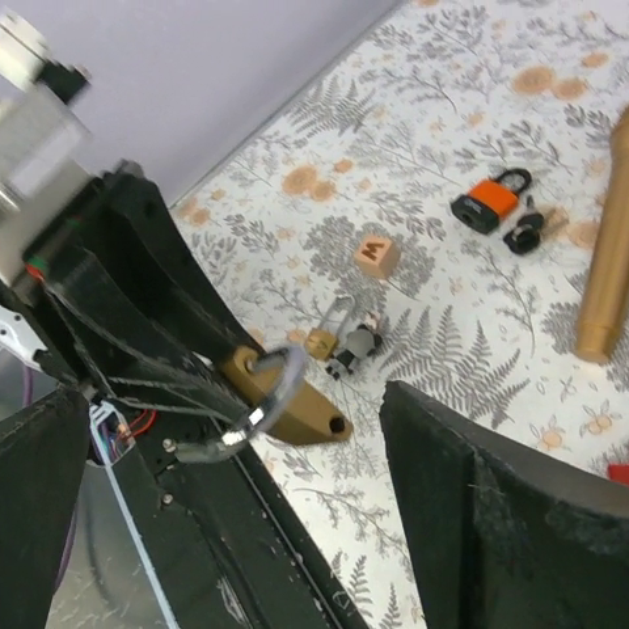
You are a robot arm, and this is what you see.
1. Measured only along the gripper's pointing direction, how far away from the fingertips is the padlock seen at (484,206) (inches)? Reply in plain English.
Counting only the direction the gripper points, the padlock seen at (484,206) is ahead of the jaw tips by 13.0 in.
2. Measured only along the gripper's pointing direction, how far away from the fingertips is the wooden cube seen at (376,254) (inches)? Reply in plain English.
Counting only the direction the gripper points, the wooden cube seen at (376,254) is ahead of the jaw tips by 12.4 in.
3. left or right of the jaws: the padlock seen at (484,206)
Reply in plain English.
Aligning the TCP with the padlock seen at (484,206) requires a shift to the right.
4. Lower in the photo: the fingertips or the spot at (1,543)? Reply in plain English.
In the photo, the spot at (1,543) appears lower than the fingertips.
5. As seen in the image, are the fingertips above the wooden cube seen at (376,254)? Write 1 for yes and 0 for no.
0.
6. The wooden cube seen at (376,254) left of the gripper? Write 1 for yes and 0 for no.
0
